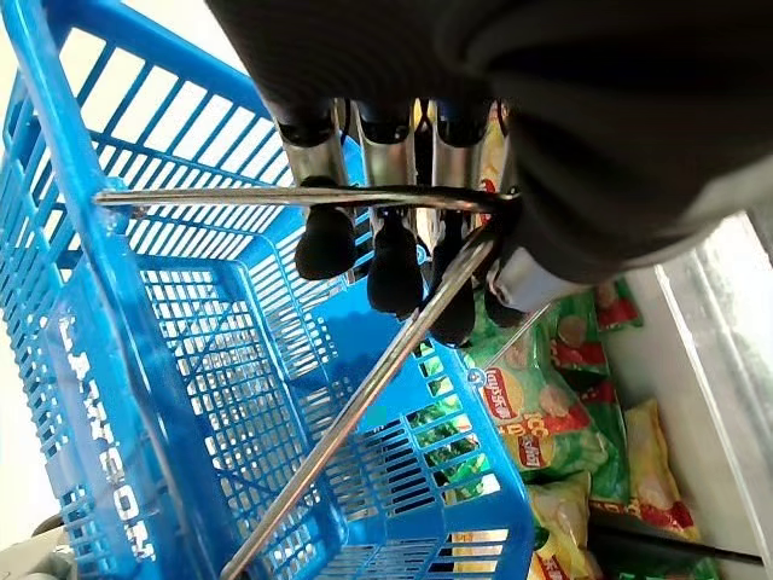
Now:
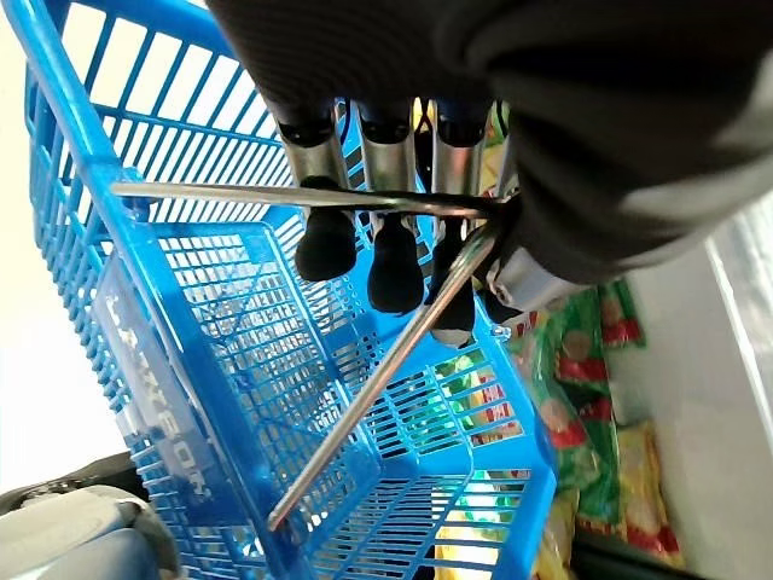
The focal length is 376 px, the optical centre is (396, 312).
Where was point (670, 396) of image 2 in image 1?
[671, 373]
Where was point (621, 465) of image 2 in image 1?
[629, 444]
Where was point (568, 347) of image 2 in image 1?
[564, 334]
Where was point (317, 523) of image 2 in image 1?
hidden
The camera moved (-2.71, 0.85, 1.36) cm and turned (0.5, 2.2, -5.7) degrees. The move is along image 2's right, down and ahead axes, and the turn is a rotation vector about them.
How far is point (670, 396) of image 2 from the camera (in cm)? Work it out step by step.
Match in image 1: (671, 373)
Lens distortion: small
Corrected for the turn = (671, 373) rotated by (-0.5, -2.2, 5.7) degrees = (643, 400)
Disparity in x = 643 − 670 = -27 px
Pixels from centre = 643 − 396 = 247 px
Depth = (focal length × move right − pixels from centre × move ahead) ÷ disparity = (376 × (-2.71) − 247 × 1.36) ÷ (-27) = (-1018.96 − 335.92) ÷ (-27) = -1354.88 ÷ (-27) = 50.2 cm
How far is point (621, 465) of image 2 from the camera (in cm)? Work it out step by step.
Match in image 1: (629, 444)
Lens distortion: small
Corrected for the turn = (629, 444) rotated by (-0.5, -2.2, 5.7) degrees = (596, 466)
Disparity in x = 596 − 621 = -25 px
Pixels from centre = 596 − 396 = 200 px
Depth = (focal length × move right − pixels from centre × move ahead) ÷ disparity = (376 × (-2.71) − 200 × 1.36) ÷ (-25) = (-1018.96 − 272) ÷ (-25) = -1290.96 ÷ (-25) = 51.6 cm
